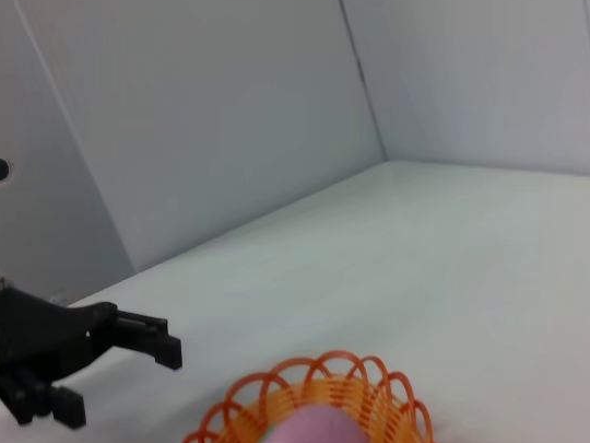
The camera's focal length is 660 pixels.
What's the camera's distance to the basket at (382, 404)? 343 mm.
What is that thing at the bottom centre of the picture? An orange woven basket
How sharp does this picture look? Slightly soft and blurry
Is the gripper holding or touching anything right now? No, the black gripper fingers appear to be empty.
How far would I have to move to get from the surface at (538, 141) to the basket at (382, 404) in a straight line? 445 mm.
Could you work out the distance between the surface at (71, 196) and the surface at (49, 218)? 54 mm.
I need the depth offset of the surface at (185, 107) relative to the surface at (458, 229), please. 238 mm.
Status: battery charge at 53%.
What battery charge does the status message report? 53%
